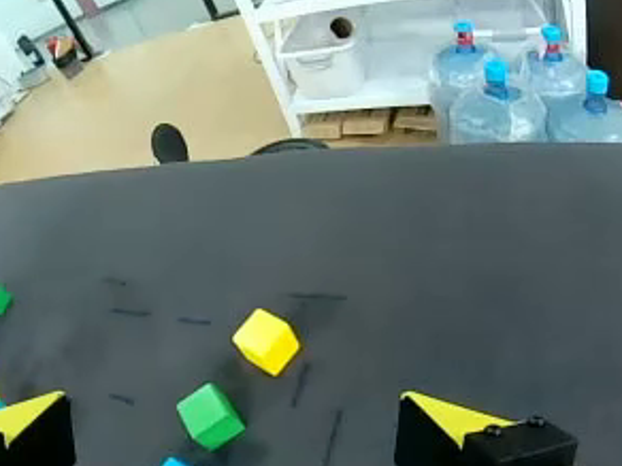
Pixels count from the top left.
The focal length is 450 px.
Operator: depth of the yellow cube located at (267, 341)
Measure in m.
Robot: 0.298
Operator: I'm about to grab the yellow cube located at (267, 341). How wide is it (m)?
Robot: 0.042
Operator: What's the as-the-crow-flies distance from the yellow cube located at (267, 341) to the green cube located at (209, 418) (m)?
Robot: 0.064
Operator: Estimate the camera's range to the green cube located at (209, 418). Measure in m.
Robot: 0.274
